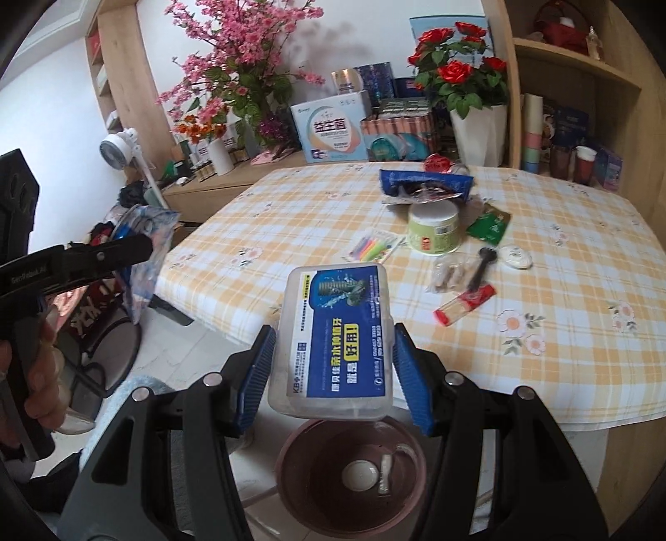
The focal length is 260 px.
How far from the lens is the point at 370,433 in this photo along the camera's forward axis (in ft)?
1.711

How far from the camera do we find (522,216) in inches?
14.45

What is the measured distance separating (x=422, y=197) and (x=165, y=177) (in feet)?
6.214

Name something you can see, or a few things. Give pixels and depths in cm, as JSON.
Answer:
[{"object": "plastic box", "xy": [337, 333], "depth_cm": 11.1}, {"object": "brown bin", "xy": [354, 470], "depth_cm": 49.6}]

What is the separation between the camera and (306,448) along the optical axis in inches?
16.96

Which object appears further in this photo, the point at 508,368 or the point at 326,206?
the point at 326,206

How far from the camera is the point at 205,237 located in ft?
1.887

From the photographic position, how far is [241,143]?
3.770 ft

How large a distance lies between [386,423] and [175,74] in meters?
2.164

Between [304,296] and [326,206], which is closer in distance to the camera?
[304,296]

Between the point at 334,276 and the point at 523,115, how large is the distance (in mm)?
688

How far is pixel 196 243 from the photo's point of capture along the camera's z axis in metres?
0.566

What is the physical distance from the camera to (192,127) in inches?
40.16

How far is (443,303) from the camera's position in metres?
0.283

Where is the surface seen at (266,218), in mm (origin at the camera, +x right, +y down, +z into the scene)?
(-152, -109, 560)

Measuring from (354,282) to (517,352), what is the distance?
21.6cm

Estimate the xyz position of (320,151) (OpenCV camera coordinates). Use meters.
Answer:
(-0.048, -0.422, 0.870)

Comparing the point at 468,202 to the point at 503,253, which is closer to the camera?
the point at 503,253
